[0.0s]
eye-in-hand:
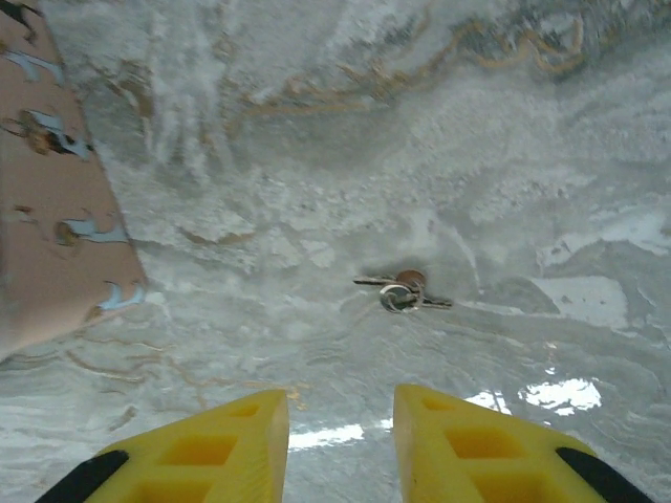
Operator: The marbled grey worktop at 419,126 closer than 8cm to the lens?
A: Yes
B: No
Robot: B
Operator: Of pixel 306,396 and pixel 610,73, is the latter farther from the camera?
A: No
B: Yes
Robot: A
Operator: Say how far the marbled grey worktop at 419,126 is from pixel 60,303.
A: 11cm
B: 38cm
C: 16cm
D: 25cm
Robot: C
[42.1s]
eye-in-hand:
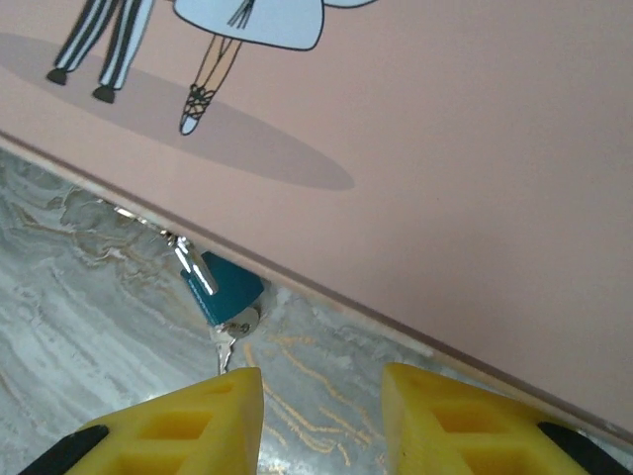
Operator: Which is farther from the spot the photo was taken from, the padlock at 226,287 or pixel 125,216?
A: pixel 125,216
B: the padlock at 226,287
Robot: A
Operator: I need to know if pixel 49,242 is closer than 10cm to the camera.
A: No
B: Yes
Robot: A
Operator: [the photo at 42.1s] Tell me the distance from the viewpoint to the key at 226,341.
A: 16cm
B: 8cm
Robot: A
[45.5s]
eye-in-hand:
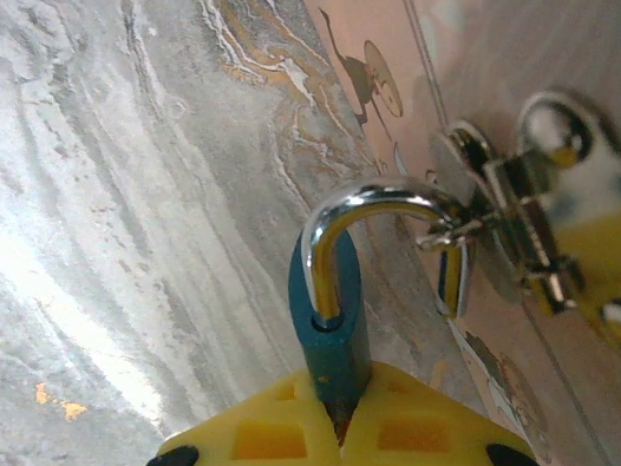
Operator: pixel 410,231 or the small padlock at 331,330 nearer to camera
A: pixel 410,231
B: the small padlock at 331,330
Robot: B
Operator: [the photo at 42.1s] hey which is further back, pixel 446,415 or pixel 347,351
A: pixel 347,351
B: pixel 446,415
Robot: A
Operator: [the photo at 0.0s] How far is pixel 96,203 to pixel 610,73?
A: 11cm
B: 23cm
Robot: B
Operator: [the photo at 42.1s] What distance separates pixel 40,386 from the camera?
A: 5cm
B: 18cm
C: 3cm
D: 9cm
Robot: B
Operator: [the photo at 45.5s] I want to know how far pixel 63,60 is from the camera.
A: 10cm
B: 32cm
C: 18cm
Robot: A
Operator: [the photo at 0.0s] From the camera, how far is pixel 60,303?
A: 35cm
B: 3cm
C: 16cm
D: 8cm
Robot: C
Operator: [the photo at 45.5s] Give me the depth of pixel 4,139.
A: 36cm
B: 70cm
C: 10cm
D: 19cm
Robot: C
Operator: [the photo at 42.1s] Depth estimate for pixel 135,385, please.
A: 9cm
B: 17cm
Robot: B
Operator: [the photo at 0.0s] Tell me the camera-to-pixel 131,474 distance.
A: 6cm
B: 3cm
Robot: A
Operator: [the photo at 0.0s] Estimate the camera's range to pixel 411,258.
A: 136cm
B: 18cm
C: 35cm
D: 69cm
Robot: B
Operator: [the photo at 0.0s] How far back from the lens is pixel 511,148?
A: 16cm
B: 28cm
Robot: A
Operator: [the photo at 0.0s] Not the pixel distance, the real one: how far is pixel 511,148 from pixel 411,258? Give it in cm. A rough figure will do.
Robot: 6cm.
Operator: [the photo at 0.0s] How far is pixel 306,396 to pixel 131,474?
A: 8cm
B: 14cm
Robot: B
